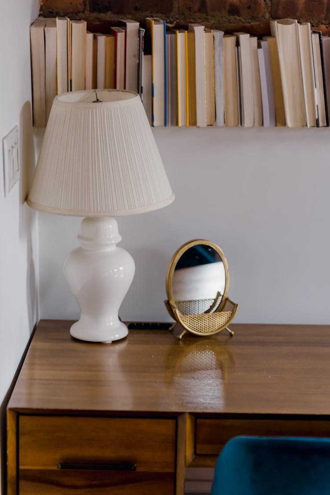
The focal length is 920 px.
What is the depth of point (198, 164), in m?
2.040
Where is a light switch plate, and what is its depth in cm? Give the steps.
Location: (11, 159)
Edge pixels: (6, 195), (15, 126)
Size in pixels = √((15 - 6)² + (195 - 126)²) = 70 px
Real size ≈ 13.1 cm
Depth = focal length · real size / size in pixels = 920 · 13.1 / 70 = 172.2 cm
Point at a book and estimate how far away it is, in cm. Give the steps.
Location: (38, 71)
Edge pixels: (38, 18), (39, 126)
Size in pixels = √((39 - 38)² + (126 - 18)²) = 108 px
Real size ≈ 22.5 cm
Depth = focal length · real size / size in pixels = 920 · 22.5 / 108 = 191.7 cm
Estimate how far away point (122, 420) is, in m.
1.689
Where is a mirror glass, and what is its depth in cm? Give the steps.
Location: (199, 278)
Edge pixels: (193, 313), (205, 241)
Size in pixels = √((205 - 193)² + (313 - 241)²) = 73 px
Real size ≈ 15.9 cm
Depth = focal length · real size / size in pixels = 920 · 15.9 / 73 = 200.4 cm
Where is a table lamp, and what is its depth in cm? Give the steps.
Location: (100, 190)
Edge pixels: (100, 89), (100, 341)
Size in pixels = 341 - 89 = 252 px
Real size ≈ 48.9 cm
Depth = focal length · real size / size in pixels = 920 · 48.9 / 252 = 178.5 cm
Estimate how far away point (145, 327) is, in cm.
202.9
